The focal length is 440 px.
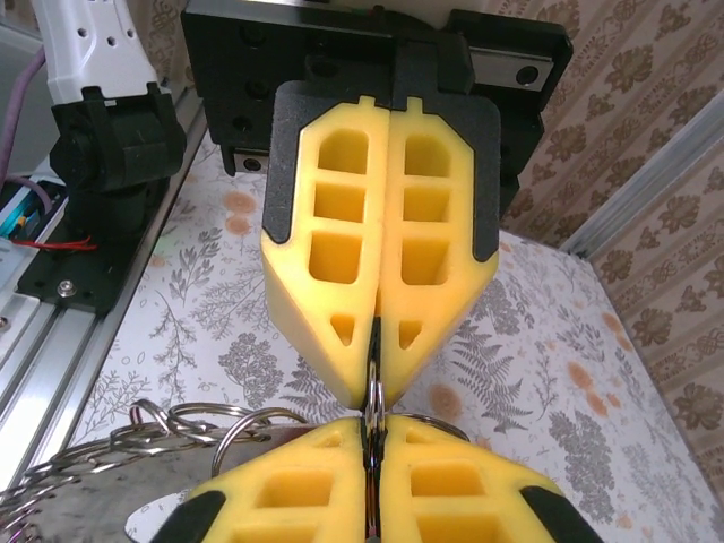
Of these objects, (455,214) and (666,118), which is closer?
(455,214)

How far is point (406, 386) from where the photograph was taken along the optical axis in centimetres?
9.1

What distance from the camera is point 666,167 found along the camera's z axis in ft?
2.462

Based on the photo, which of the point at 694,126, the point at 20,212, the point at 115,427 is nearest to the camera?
the point at 115,427

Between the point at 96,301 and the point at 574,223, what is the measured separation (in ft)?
2.690

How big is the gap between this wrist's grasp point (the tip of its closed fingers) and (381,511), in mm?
35

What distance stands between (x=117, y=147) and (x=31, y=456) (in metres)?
0.221

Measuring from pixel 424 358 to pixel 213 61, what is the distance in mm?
90

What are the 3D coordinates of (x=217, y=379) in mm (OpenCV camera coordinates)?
(-127, 93, 378)

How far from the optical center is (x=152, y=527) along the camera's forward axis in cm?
29.1

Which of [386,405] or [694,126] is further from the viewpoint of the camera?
[694,126]

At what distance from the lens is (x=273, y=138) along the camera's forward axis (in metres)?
0.095

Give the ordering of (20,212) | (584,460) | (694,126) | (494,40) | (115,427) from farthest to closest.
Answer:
1. (694,126)
2. (584,460)
3. (20,212)
4. (115,427)
5. (494,40)

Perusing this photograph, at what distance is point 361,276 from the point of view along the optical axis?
9.0 cm

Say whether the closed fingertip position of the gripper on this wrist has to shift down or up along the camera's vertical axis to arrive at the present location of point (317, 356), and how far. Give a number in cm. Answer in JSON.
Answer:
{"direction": "up", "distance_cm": 1.8}

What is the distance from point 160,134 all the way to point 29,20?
0.375 meters

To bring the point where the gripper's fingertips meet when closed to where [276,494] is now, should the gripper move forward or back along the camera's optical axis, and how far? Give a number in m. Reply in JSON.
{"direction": "back", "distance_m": 0.022}

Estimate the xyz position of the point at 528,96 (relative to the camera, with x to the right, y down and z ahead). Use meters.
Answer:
(0.049, -0.052, 0.131)

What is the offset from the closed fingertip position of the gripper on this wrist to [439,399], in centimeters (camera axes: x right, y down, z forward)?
(7.7, 10.0, 37.2)

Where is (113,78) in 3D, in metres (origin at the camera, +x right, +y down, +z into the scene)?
(-0.184, -0.140, 0.319)

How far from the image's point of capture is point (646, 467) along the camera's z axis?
528 millimetres

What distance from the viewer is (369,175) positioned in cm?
9.4

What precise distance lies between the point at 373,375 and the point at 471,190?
1.77 inches

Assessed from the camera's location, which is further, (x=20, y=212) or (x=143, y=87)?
(x=20, y=212)

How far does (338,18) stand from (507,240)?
2.264ft

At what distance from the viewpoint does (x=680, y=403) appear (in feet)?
2.137

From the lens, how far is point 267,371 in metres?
0.402
